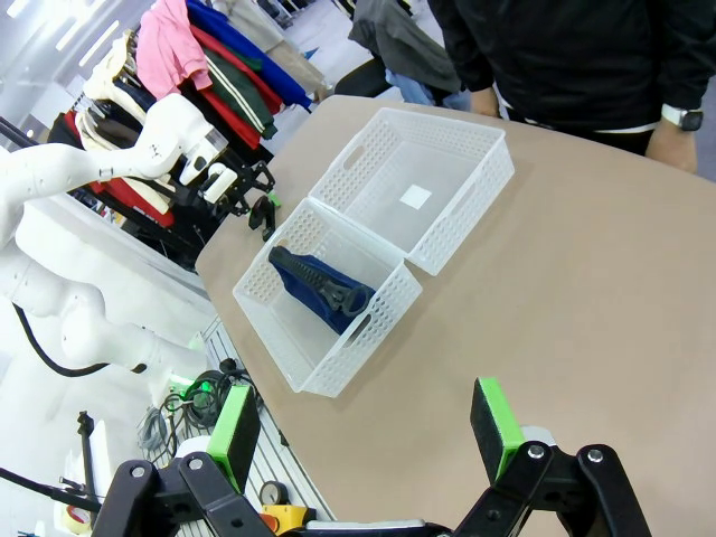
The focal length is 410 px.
- For this image, determine the depth of the navy pouch @ column 319, row 285. Give it in metres. Answer in JSON.
- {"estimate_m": 0.596}
- I need to know: is the surface at column 426, row 39 over 1 m from the camera? Answer in JSON.
- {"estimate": true}
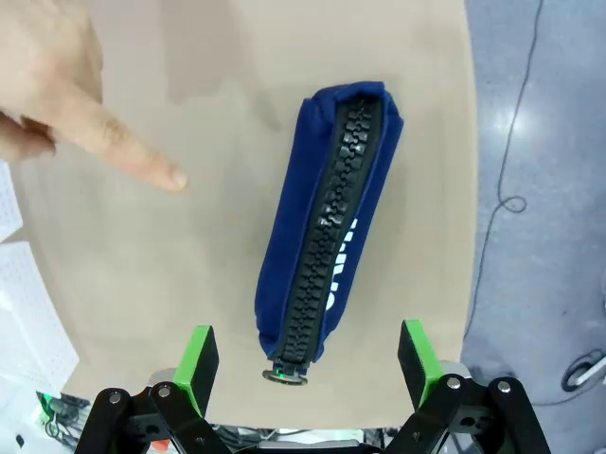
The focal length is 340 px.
- For this image, determine the depth of the pouch @ column 332, row 237. Give it in metres. Answer in JSON.
- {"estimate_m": 0.191}
- I need to know: is the surface at column 103, row 349 over 0.8 m from the camera? Answer in JSON.
- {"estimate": false}
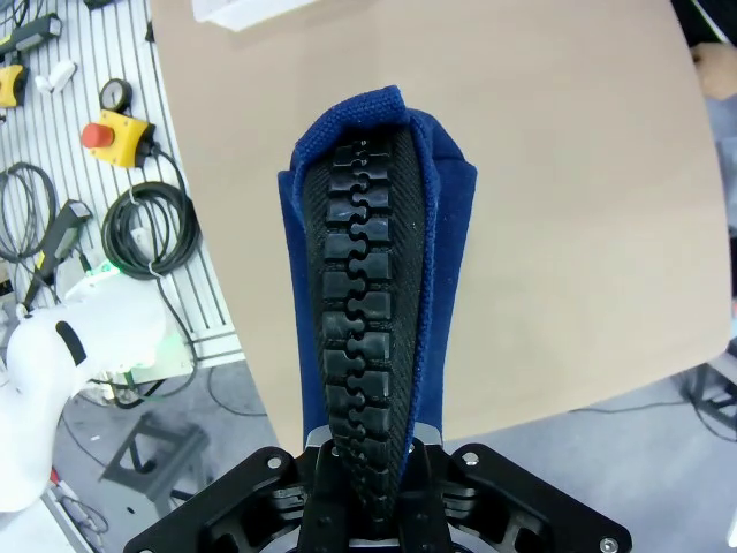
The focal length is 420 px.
- For this image, determine the depth of the black zipper @ column 358, row 300. Give it in metres. Answer in JSON.
- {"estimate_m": 0.077}
- I need to know: is the navy blue soft fabric pouch @ column 448, row 243 over 0.2 m from the camera? Answer in JSON.
- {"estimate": false}
